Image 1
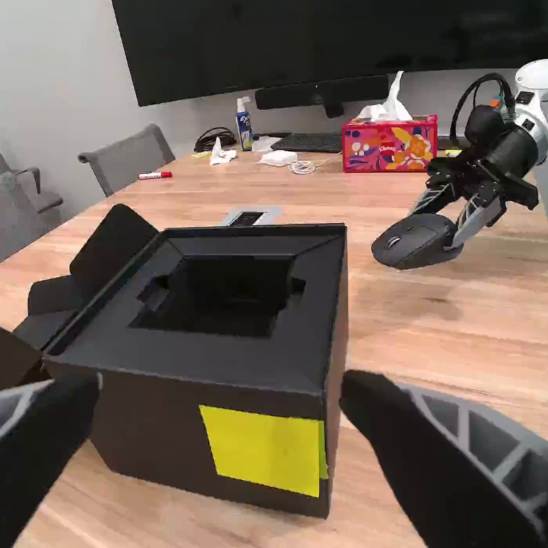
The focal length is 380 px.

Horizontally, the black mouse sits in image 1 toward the right.
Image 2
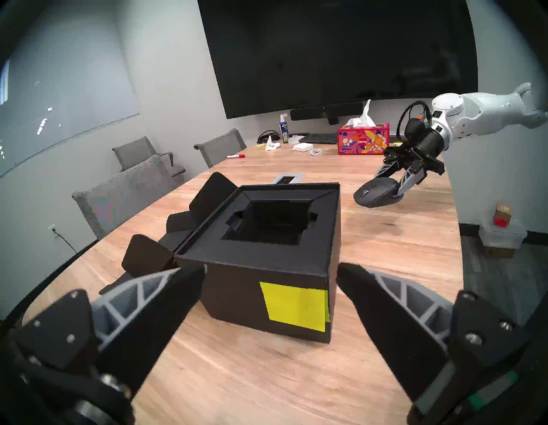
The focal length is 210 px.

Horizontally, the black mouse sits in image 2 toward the right.
